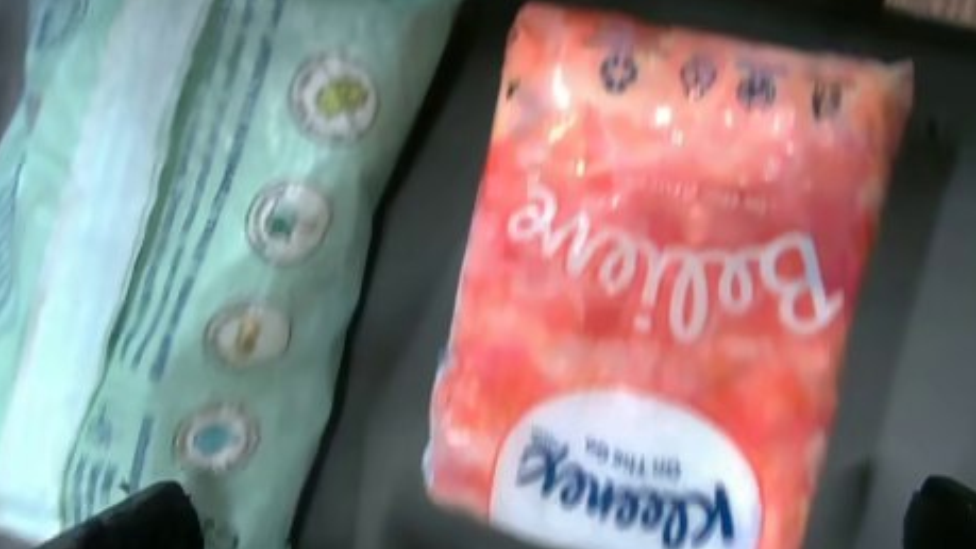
Prompt: Estimate the gripper-frame move that brings the fingertips to the white printed label at (624, 477).
Response: Right 1.0 centimeters, up 0.9 centimeters, back 0.1 centimeters.

Prompt: Which way and how far, horizontally and vertically, to line the fingers up with the red packet at (694, 145)?
Response: Right 1.8 centimeters, up 4.9 centimeters.

Prompt: What's the move from fingertips to the teal packet at (118, 367), per gripper axis?
Response: Left 6.3 centimeters, up 1.6 centimeters, forward 1.3 centimeters.

Prompt: would 2.5 centimeters of forward travel leave the gripper short of the red packet at (694, 145)
Response: Nope.

